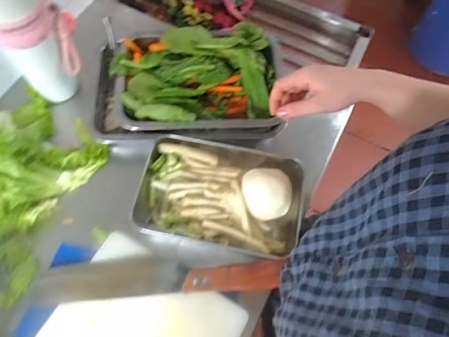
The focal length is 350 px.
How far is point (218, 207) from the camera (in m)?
0.46
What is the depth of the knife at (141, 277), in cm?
44.5
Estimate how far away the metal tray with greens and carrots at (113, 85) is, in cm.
54.5
